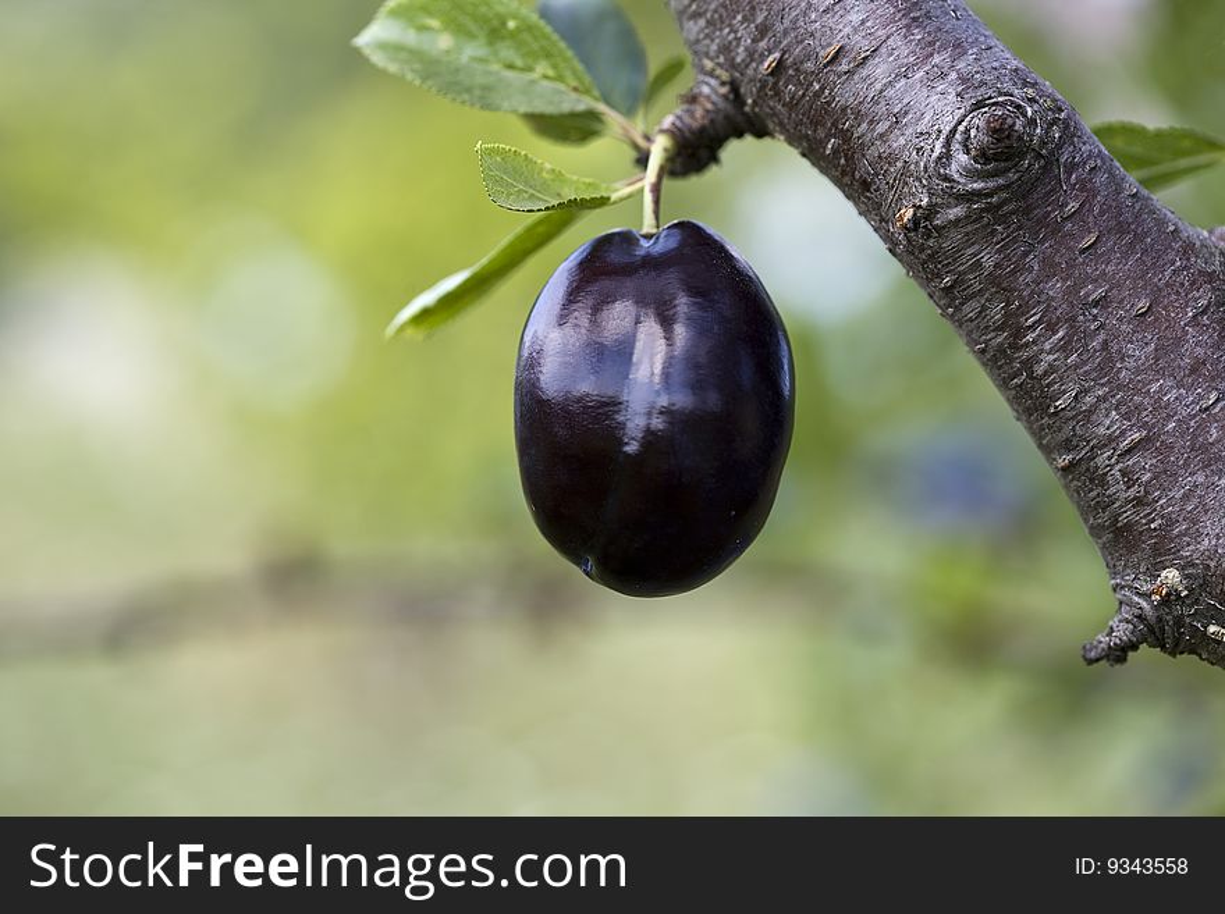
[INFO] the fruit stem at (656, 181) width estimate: 0.2 cm
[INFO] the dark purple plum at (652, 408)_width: 3.4 cm
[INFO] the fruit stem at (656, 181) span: 1.4 cm
